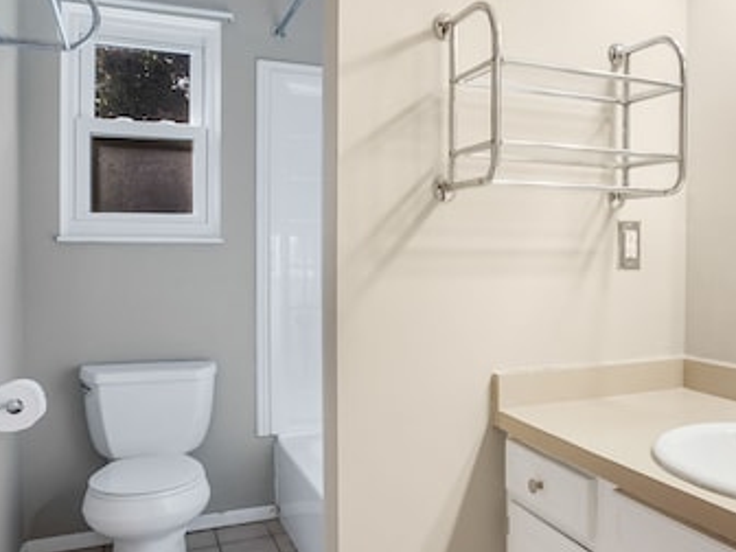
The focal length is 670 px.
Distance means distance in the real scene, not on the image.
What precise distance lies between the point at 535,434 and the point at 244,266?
197 cm

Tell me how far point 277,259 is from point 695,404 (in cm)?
204

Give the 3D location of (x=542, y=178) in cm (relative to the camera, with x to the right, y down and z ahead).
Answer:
(44, -24, 164)

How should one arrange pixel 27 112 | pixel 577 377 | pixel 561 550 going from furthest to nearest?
pixel 27 112 → pixel 577 377 → pixel 561 550

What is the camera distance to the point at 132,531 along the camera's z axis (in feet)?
7.84

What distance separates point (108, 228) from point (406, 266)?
1879 mm

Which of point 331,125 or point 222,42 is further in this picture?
point 222,42

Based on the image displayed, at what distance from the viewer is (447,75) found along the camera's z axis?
60.9 inches

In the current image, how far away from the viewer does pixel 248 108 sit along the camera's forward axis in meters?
3.13

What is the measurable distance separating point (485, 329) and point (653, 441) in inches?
18.7

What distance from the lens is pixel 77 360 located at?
2.98 m

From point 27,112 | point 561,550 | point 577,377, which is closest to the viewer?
point 561,550

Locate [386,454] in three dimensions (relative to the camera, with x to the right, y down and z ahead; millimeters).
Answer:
(51, 403, 1543)

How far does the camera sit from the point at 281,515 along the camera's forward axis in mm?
3166

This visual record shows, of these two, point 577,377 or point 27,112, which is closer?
point 577,377

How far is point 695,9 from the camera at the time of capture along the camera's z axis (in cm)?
175

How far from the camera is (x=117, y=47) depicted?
122 inches

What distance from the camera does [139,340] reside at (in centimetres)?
304

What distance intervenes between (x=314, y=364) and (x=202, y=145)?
1.11 m

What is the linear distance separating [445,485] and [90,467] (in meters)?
1.98

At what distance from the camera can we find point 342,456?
59.6 inches

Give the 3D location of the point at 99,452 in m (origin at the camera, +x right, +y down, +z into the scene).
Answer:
(-1.05, 0.71, 2.93)

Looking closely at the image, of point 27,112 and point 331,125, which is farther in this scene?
point 27,112
